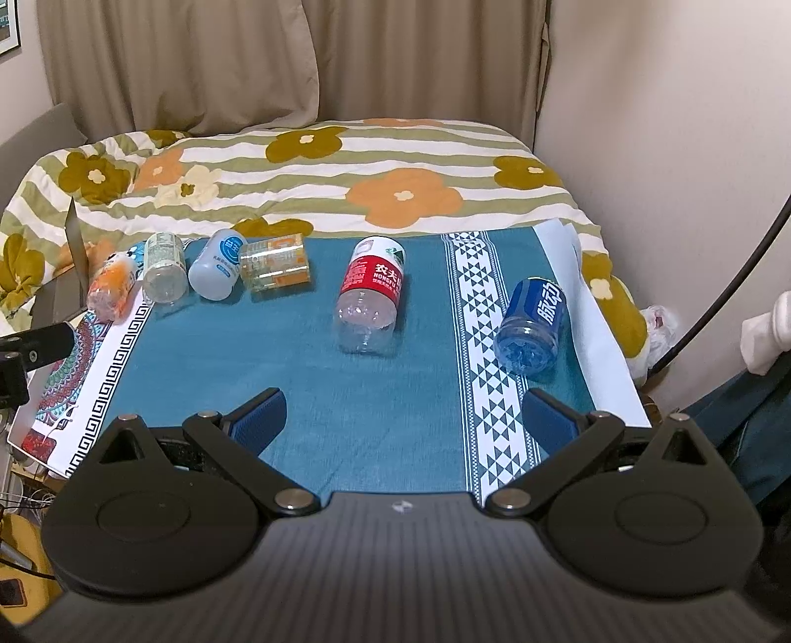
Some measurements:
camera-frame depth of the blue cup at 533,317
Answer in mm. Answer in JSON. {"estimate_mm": 331}
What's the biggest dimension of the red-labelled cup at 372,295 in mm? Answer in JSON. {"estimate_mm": 132}
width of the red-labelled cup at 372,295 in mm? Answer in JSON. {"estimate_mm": 62}
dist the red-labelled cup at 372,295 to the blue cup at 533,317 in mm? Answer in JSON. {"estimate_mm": 155}
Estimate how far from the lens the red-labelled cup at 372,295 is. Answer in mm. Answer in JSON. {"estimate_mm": 356}
